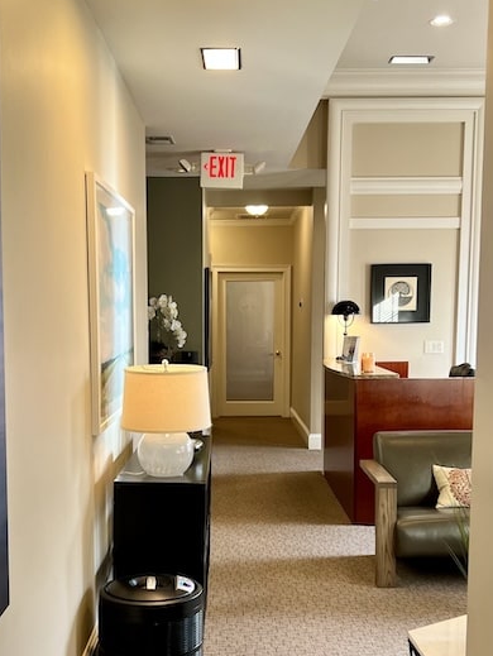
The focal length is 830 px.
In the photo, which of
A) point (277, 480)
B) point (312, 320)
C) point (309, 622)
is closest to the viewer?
point (309, 622)

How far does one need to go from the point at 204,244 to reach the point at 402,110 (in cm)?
225

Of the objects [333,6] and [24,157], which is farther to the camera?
[333,6]

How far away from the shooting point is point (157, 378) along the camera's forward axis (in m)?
3.23

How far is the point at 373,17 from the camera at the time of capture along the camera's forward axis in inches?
225

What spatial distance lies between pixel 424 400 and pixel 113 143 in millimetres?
2707

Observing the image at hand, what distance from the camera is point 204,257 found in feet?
27.3

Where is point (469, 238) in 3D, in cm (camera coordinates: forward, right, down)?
(736, 191, -76)

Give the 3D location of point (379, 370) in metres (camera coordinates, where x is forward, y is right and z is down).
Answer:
(6.47, 1.03, 0.34)

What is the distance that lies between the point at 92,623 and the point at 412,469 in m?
2.17

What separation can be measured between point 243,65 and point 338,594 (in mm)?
2624

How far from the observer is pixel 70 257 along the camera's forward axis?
2742mm

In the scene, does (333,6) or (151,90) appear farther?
(151,90)

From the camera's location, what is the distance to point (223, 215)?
430 inches

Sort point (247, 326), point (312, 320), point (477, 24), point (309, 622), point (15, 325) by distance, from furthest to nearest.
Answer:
1. point (247, 326)
2. point (312, 320)
3. point (477, 24)
4. point (309, 622)
5. point (15, 325)

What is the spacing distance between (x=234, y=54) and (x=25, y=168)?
5.93ft

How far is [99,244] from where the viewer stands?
323 centimetres

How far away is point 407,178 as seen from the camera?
736 centimetres

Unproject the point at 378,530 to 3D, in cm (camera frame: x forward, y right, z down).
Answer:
(436, 70, 107)

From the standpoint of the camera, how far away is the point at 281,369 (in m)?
11.5

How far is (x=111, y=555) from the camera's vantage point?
3608mm

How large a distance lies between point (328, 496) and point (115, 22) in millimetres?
4093
